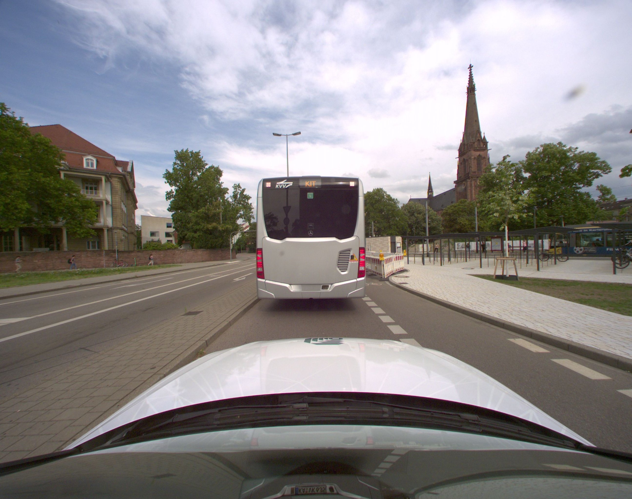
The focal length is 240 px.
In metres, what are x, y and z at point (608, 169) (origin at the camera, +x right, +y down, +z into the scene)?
(49.11, -13.23, 40.35)

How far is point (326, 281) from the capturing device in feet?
17.4

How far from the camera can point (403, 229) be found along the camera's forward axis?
250 feet

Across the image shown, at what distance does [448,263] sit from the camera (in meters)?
19.8

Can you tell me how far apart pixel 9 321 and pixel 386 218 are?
75.7 metres

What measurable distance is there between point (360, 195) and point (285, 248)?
2.05 metres

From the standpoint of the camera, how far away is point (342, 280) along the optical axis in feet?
17.4

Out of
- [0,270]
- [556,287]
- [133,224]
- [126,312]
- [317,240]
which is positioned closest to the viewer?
[317,240]

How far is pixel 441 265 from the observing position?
18.8 meters

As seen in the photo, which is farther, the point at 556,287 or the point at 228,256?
the point at 228,256

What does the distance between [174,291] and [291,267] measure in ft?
24.1

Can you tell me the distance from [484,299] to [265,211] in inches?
245

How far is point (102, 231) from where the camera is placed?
1471 inches

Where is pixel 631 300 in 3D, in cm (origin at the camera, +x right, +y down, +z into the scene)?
(894, 149, 680)

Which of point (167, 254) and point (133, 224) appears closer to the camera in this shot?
point (167, 254)

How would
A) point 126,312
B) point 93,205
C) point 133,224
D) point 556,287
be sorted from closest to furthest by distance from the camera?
point 126,312, point 556,287, point 93,205, point 133,224

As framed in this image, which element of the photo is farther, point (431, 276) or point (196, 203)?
point (196, 203)

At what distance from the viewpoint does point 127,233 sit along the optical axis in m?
49.8

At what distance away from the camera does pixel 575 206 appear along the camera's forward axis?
4483cm

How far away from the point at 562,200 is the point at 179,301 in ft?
206

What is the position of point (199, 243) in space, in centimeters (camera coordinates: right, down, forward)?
(-2092, -85, 4092)

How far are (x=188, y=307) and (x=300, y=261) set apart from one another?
3.80 meters

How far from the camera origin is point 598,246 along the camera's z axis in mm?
20685
